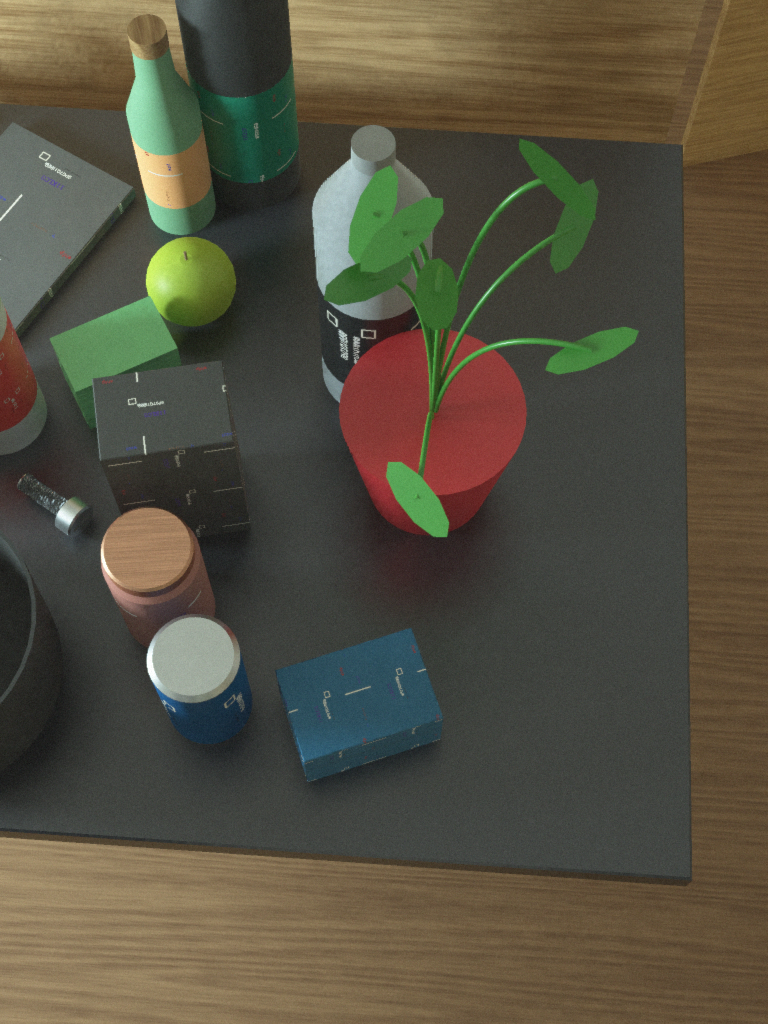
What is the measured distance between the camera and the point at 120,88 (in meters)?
1.541

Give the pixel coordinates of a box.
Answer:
(173, 445)

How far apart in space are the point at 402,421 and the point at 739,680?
926 mm

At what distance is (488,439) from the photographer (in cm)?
111.3

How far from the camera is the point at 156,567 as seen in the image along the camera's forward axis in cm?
106.1

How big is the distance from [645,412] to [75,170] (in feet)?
1.826

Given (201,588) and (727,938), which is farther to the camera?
(727,938)

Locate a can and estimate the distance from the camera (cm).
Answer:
(200, 678), 104.3 cm

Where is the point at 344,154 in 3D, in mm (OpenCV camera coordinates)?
(-36, -330, 1371)

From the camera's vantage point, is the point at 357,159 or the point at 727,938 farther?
the point at 727,938

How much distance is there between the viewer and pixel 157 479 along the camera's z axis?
1.107 metres

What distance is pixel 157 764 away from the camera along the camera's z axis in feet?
3.749

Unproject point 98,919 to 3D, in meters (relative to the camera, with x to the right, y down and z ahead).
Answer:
(-0.339, 0.483, 1.763)

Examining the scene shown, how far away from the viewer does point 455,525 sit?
1.207 m

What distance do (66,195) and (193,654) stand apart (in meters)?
0.503

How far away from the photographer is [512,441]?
3.650ft

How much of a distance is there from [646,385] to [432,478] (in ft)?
0.894

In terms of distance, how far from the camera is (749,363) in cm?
206.8

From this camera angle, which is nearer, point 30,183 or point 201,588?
point 201,588
